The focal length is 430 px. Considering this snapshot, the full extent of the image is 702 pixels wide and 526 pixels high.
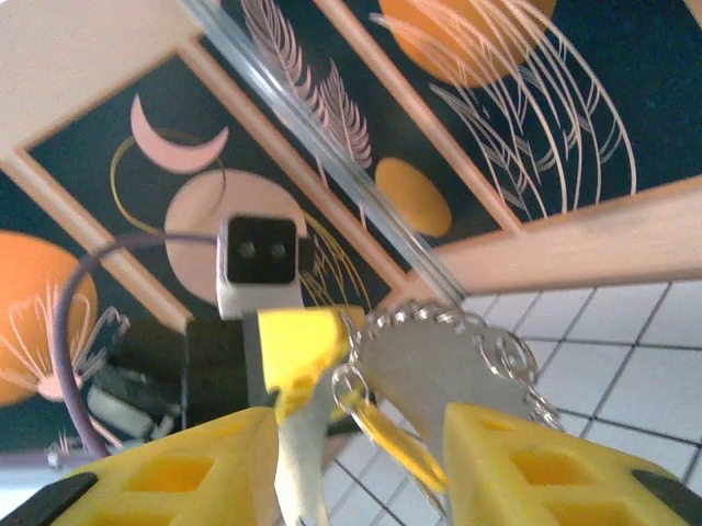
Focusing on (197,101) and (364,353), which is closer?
(364,353)

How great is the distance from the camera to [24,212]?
26.61 inches

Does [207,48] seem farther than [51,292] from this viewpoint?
Yes

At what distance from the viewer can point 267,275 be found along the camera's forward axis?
0.249 m

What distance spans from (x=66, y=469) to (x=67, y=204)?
538 millimetres

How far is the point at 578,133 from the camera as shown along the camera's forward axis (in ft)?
1.577

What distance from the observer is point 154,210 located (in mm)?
747

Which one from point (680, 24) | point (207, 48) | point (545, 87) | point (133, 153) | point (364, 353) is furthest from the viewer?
point (207, 48)

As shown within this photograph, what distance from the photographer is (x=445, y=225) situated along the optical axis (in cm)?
79.1

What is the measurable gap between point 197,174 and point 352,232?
31.0 centimetres

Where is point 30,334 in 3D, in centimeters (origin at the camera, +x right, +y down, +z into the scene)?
(-49.6, 10.4, 66.3)

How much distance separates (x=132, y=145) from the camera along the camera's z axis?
29.29 inches

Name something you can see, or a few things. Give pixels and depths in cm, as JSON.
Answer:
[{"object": "yellow key", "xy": [394, 439], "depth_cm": 15.4}]

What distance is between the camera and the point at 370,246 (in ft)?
2.892

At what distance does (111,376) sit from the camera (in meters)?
0.266

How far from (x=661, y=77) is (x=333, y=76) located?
0.467m

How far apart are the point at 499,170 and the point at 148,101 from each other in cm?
60.8

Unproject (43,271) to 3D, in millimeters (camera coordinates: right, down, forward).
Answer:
(-485, 6, 677)
